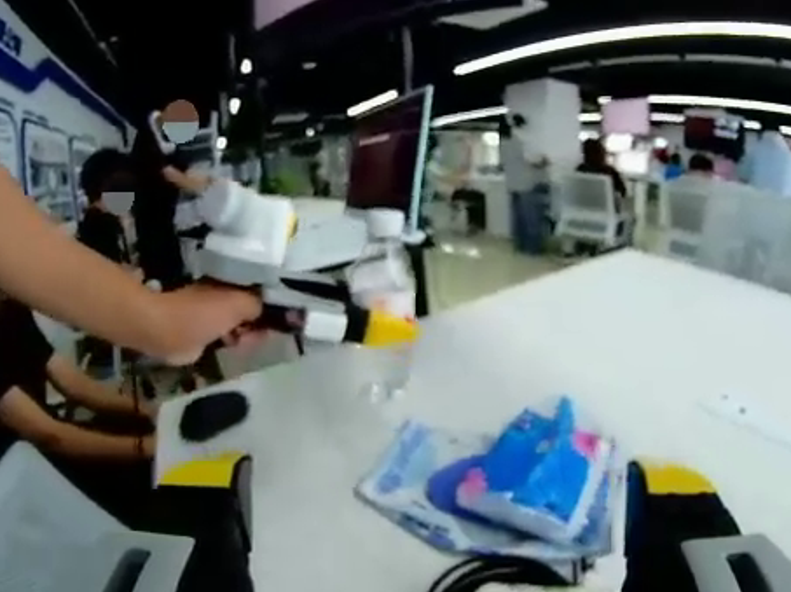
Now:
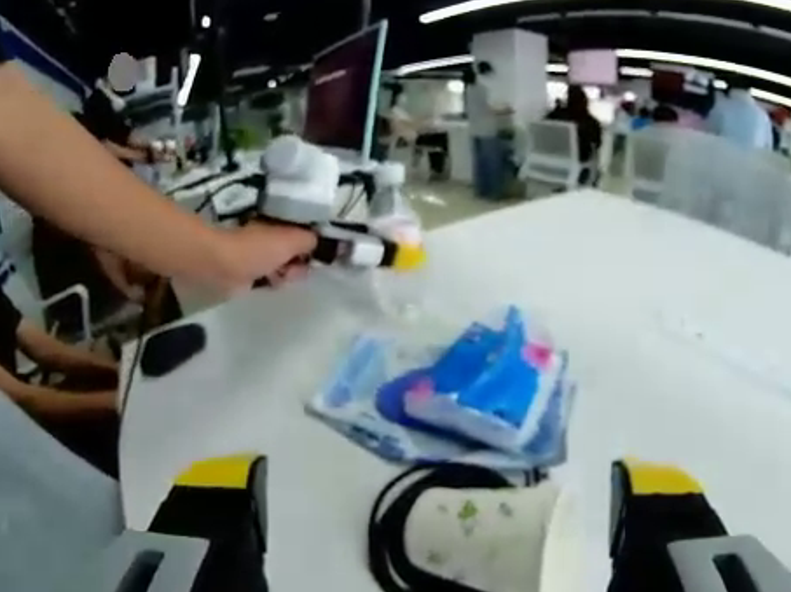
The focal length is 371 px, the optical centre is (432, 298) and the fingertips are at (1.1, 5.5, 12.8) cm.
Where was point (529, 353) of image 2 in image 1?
[579, 442]
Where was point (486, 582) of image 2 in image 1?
out of view
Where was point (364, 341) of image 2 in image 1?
[414, 426]
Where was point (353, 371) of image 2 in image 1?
[404, 457]
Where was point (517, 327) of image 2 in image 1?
[568, 416]
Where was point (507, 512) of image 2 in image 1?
out of view
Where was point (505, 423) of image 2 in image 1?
[555, 517]
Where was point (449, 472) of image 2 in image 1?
[500, 564]
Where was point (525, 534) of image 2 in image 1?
out of view
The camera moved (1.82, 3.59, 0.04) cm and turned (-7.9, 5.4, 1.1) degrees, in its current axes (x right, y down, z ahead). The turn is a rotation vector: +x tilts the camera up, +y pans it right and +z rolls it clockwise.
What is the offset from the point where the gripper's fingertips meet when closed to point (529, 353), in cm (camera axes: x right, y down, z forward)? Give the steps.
Same point in image 1: (579, 442)
Lens distortion: too large to triangulate
Depth ≈ 32.5 cm
Right of the camera ≈ 8.8 cm
Down from the camera ≈ 5.0 cm
From the fingertips = (right, down, depth) − fingertips = (8.8, 5.0, 32.5) − (1.1, 5.5, 12.8) = (7.7, -0.5, 19.7) cm
Between the fingers? no
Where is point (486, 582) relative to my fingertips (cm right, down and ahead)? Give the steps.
Same point in image 1: out of view, so can't triangulate
Depth ≈ 13.6 cm
Right of the camera ≈ 2.6 cm
Down from the camera ≈ 13.5 cm
From the fingertips = (right, down, depth) − fingertips = (2.6, 13.5, 13.6) − (1.1, 5.5, 12.8) = (1.5, 8.0, 0.8) cm
Between the fingers? no
